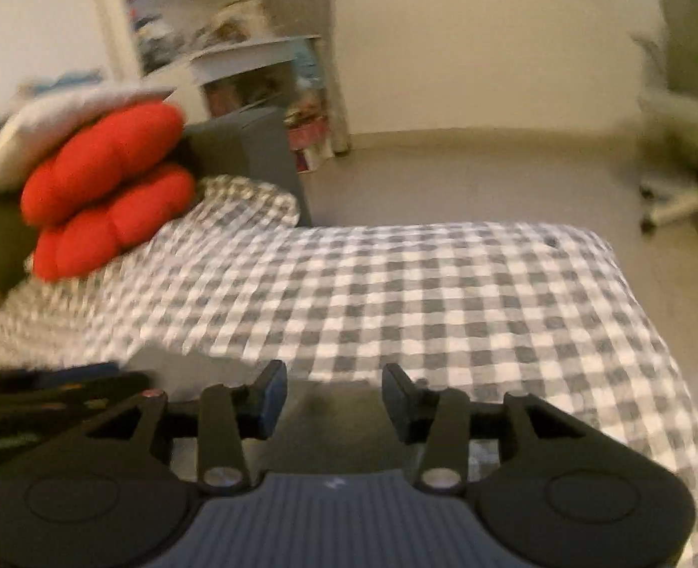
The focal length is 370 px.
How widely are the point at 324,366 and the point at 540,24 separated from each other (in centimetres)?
187.6

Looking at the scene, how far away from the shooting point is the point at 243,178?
0.629 metres

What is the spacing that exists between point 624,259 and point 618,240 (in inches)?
3.81

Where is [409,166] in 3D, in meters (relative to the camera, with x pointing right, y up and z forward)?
(0.274, 0.527, 1.604)

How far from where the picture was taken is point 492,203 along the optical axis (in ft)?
3.942

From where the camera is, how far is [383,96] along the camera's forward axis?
1759 mm

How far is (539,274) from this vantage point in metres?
0.285

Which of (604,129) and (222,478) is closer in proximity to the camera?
(222,478)

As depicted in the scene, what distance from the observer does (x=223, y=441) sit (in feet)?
0.217

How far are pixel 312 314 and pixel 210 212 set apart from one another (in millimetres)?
359

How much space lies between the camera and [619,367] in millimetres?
194

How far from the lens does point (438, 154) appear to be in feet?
5.446

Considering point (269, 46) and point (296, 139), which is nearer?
point (269, 46)

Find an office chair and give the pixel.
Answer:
[687, 191]

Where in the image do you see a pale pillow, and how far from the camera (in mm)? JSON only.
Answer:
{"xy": [65, 123], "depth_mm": 403}

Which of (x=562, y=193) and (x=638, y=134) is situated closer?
(x=562, y=193)

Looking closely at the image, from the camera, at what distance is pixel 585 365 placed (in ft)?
0.665

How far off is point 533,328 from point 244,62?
1.320 meters

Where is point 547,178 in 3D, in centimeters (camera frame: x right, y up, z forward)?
(78.4, 41.0, 128.0)

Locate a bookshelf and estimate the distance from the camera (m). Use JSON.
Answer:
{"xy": [230, 47], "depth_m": 1.011}
